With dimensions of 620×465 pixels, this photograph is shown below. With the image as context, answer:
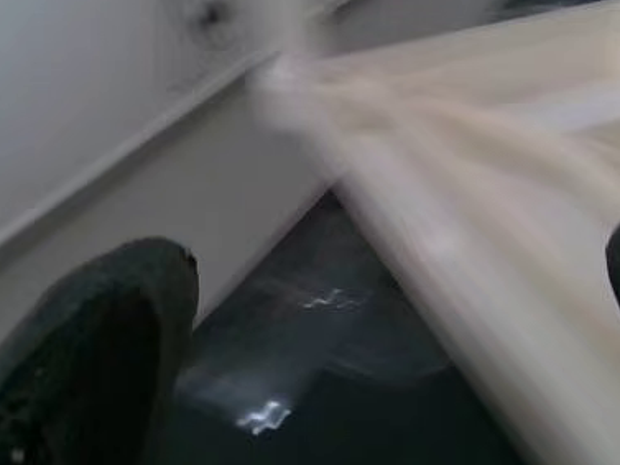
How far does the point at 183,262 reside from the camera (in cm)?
9.8

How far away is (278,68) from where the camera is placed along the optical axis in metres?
0.395

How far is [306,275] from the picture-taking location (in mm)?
327

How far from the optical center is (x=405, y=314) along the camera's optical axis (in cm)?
30.7

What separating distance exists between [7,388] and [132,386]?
0.018 meters

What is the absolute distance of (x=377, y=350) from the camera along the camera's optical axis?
0.295 metres

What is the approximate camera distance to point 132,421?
81mm

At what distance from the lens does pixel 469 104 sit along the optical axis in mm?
373

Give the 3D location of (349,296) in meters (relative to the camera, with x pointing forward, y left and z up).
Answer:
(0.317, -0.019, -0.030)

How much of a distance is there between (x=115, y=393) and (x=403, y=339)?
9.06 inches

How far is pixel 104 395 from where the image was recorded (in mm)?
75

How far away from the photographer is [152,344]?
87mm

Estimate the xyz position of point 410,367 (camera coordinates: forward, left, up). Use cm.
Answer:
(28.6, -4.3, -5.7)

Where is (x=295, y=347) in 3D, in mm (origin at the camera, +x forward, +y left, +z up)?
(300, 6, -50)
